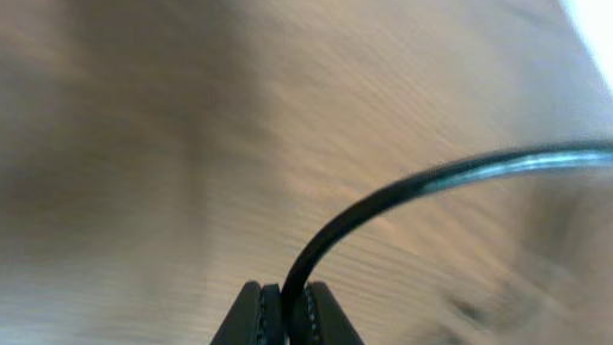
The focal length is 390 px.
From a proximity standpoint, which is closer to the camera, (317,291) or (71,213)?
(317,291)

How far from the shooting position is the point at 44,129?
0.130 metres

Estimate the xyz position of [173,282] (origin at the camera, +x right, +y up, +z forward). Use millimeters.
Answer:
(-56, -46, 161)

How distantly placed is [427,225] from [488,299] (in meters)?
0.112

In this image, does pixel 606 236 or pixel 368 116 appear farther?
pixel 606 236

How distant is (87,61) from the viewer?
139 mm

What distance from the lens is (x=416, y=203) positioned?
0.270m

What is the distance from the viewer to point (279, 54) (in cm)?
19.5

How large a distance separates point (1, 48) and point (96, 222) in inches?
2.65

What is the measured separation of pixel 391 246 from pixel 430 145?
0.081 metres

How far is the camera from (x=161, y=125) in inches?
6.19

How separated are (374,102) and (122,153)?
15.2 cm

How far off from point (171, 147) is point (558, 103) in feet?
1.458

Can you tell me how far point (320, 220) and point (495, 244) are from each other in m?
0.204

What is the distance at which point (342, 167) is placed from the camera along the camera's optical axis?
0.224 m

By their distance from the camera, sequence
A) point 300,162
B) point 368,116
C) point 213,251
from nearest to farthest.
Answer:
point 213,251 < point 300,162 < point 368,116

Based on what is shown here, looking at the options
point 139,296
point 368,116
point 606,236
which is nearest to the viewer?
point 139,296

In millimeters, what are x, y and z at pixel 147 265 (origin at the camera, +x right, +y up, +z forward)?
(-64, -38, 154)

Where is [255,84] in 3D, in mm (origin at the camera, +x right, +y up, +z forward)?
(-25, 43, 186)

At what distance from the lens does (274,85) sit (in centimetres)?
19.4

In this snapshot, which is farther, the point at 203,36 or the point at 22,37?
the point at 203,36

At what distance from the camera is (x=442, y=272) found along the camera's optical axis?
291 millimetres

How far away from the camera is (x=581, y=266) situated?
19.00 inches
